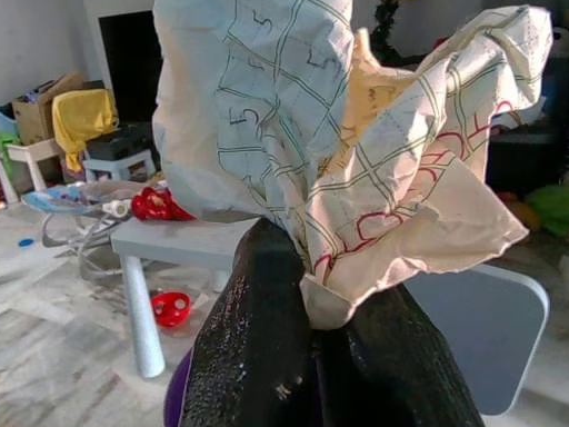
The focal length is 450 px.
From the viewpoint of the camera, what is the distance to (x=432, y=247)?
6.7 centimetres

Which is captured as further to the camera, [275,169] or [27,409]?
[27,409]

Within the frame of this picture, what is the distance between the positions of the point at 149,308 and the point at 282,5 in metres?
1.179

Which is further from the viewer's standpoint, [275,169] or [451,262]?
[275,169]

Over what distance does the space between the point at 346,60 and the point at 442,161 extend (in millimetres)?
27

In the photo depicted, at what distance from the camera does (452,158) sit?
72 mm

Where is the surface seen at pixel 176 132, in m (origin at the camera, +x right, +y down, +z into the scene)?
(-0.029, -0.022, 0.121)

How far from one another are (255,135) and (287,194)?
0.071ft

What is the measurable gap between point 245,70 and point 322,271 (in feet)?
0.199

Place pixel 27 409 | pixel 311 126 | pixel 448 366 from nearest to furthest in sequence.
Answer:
1. pixel 448 366
2. pixel 311 126
3. pixel 27 409

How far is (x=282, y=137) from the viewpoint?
10.0cm

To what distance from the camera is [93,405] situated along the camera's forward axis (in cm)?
118.8

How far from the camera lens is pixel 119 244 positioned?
1.072 m

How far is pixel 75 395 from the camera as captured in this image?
1223mm

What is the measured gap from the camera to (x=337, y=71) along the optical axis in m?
0.087

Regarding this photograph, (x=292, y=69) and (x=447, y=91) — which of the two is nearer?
(x=447, y=91)

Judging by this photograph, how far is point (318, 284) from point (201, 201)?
0.062 meters

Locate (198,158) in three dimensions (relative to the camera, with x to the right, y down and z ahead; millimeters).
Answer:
(-23, -14, 117)

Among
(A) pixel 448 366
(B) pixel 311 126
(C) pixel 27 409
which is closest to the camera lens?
(A) pixel 448 366

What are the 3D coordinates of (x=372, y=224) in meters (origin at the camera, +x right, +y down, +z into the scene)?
(0.013, 0.002, 0.068)

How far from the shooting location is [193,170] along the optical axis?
11.8 centimetres

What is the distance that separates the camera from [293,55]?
9.6cm

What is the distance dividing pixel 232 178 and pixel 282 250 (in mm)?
47
